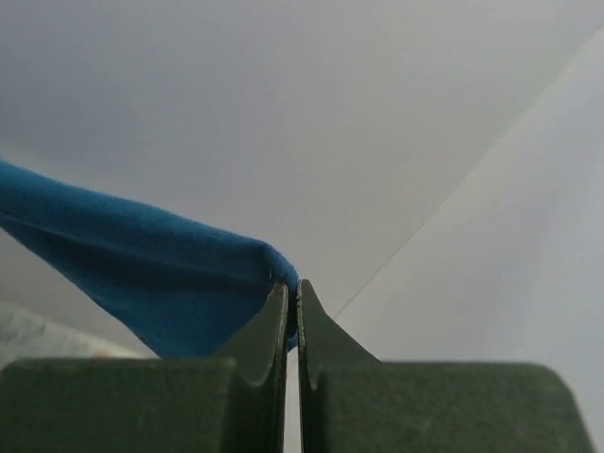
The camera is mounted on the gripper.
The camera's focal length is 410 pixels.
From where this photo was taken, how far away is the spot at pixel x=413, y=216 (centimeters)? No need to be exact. 57 centimeters
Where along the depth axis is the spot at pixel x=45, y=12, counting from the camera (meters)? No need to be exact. 0.44 meters
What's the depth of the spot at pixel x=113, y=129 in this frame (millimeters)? 505 millimeters
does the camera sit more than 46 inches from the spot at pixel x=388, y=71 no
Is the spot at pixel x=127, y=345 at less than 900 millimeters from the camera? yes
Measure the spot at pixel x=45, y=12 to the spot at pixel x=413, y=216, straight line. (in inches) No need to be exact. 20 inches
